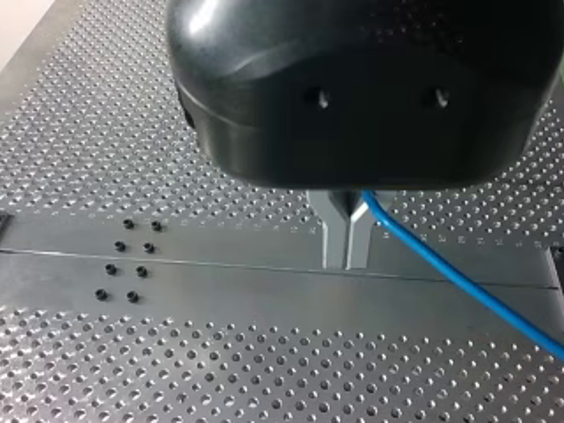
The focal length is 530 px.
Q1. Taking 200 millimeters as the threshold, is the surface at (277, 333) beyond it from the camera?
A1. yes

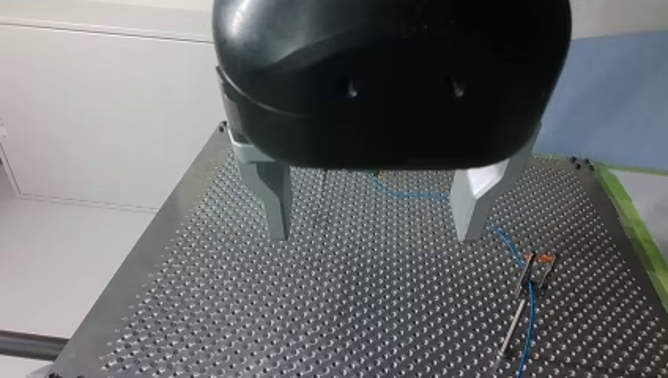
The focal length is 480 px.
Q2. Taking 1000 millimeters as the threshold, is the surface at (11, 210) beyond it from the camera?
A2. yes

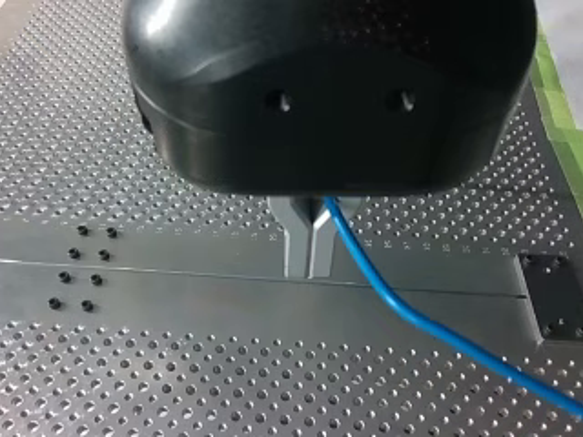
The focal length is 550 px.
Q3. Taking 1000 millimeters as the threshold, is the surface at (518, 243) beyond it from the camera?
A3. no

